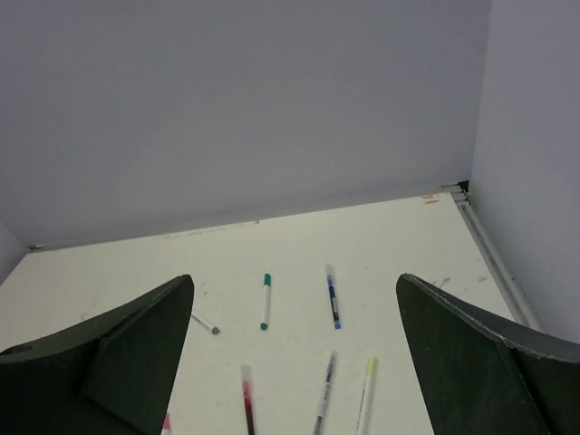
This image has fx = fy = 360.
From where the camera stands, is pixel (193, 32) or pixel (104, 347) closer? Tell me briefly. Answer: Between pixel (193, 32) and pixel (104, 347), the one closer to the camera is pixel (104, 347).
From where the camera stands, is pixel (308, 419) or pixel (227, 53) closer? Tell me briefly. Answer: Between pixel (308, 419) and pixel (227, 53), the one closer to the camera is pixel (308, 419).
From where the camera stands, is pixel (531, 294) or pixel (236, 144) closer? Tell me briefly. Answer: Between pixel (531, 294) and pixel (236, 144), the one closer to the camera is pixel (531, 294).
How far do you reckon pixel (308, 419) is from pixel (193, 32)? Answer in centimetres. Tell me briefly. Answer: As the crow flies, pixel (308, 419) to pixel (193, 32) is 66.5 centimetres.
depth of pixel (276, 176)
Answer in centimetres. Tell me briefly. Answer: From where the picture was taken, pixel (276, 176) is about 83.1 centimetres away.
